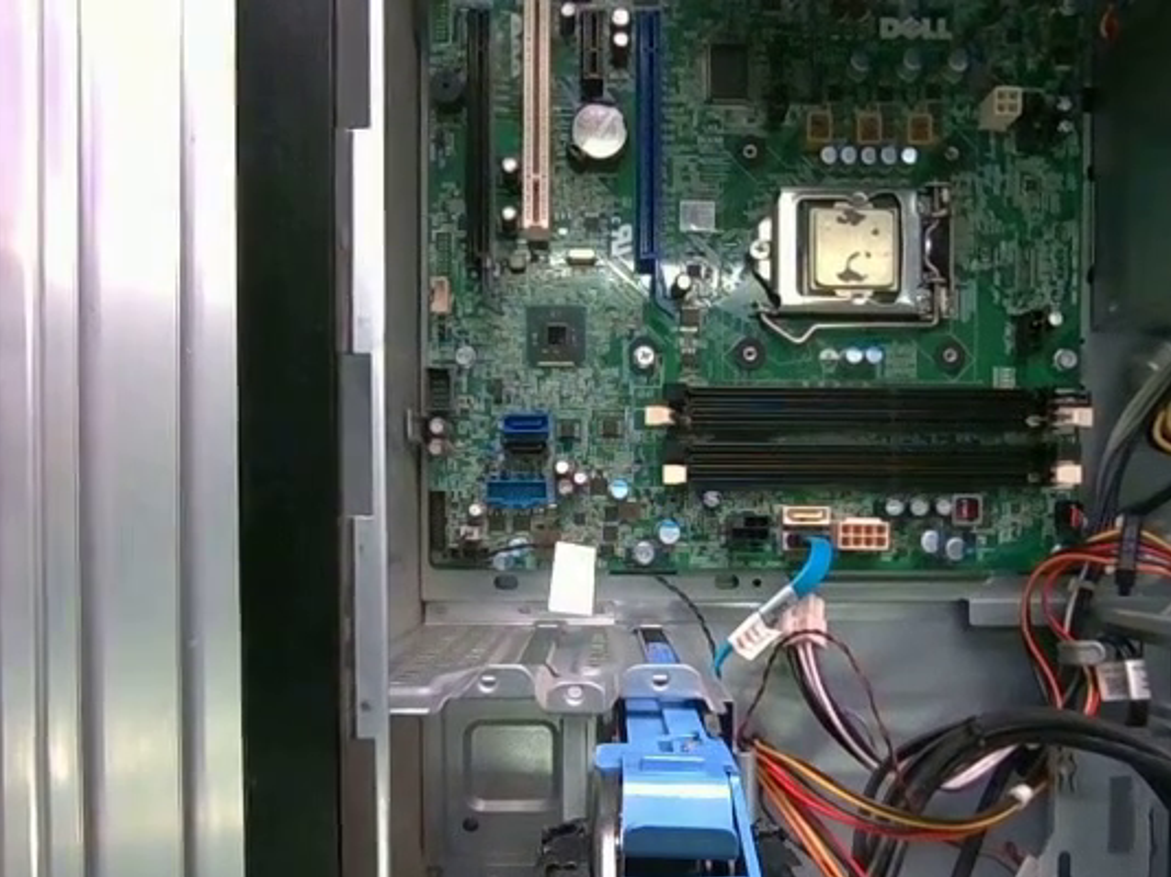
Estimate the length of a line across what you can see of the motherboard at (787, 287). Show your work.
Actual size ≈ 24.7 cm
Endpoints: (428, 287), (1084, 287)
Size in pixels = 1084 − 428 = 656 px
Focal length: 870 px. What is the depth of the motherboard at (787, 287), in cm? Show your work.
Depth = focal length × actual size ÷ size in pixels = 870 × 24.7 ÷ 656 = 32.8 cm
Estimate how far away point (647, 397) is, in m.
0.324
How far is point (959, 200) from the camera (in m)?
0.323
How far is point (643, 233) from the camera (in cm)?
32.0
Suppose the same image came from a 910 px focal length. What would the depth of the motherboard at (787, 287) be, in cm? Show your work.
Depth = focal length × actual size ÷ size in pixels = 910 × 24.7 ÷ 656 = 34.3 cm
